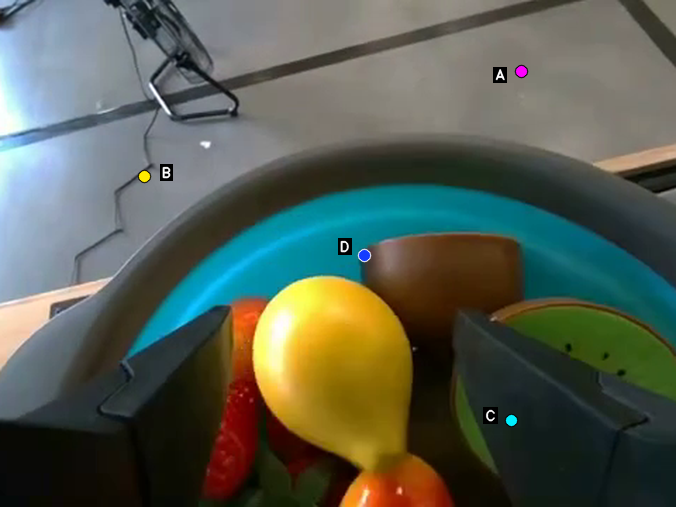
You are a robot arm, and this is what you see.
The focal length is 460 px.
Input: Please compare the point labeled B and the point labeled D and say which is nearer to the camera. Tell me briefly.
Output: I'd say the point labeled D.
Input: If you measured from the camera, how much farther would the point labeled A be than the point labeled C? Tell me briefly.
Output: Estimated 1.58m.
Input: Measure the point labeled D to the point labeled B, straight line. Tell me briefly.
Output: It's about 1.62m.
